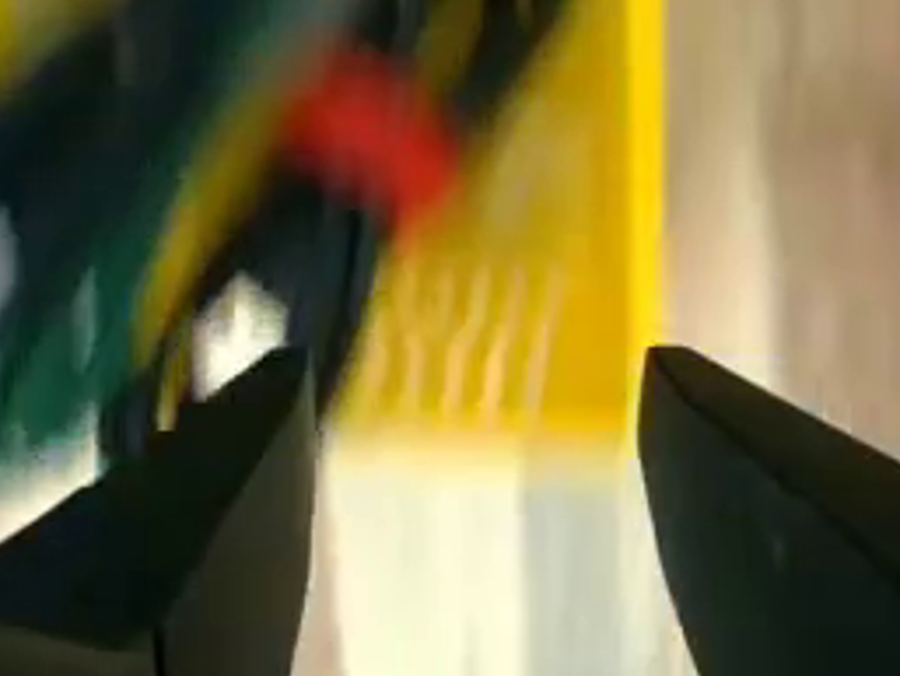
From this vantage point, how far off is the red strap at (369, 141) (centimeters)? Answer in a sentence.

In camera coordinates, the red strap at (369, 141) has a depth of 17.3 cm.

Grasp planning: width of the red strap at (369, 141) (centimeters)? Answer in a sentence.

The red strap at (369, 141) is roughly 2.7 cm across.

